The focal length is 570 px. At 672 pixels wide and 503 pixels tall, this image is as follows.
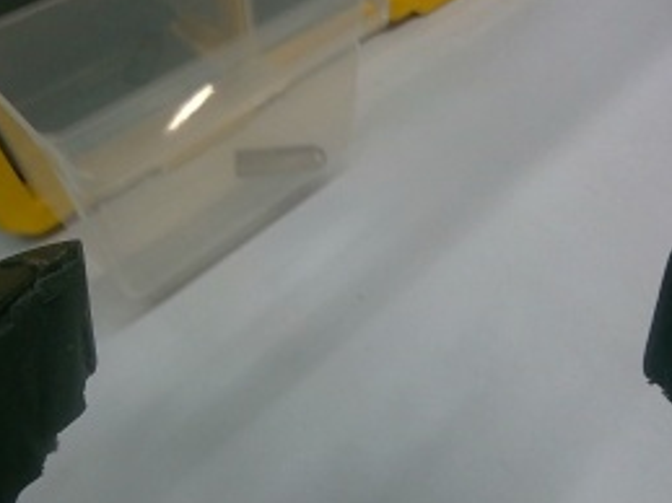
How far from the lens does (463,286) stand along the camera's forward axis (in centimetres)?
23.2

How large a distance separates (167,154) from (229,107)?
0.02 metres

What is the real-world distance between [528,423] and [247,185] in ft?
0.44

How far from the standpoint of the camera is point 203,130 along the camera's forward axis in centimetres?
15.9

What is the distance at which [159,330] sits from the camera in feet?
0.72

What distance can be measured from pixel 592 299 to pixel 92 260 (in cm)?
20.8

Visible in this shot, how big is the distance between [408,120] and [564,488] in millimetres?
184

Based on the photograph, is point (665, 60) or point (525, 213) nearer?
point (525, 213)

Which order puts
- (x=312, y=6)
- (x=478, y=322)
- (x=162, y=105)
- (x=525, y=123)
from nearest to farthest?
(x=162, y=105) < (x=312, y=6) < (x=478, y=322) < (x=525, y=123)

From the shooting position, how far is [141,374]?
20.8cm

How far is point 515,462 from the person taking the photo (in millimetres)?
190

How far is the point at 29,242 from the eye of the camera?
0.804 feet

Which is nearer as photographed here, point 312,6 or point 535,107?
point 312,6

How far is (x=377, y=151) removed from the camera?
27.9 centimetres

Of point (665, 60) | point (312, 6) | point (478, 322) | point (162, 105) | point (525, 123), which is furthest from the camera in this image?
point (665, 60)

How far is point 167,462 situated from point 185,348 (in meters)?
0.04

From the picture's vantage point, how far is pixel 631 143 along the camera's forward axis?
0.928ft

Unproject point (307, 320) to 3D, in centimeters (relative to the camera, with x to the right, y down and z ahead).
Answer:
(-1.1, 2.7, 22.2)

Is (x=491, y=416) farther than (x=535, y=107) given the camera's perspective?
No

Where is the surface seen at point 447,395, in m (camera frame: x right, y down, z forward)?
(0.040, 0.052, 0.204)

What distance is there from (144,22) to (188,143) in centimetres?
8.0

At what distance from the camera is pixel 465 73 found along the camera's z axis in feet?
1.04

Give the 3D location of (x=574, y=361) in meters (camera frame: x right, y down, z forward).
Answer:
(0.089, 0.041, 0.213)
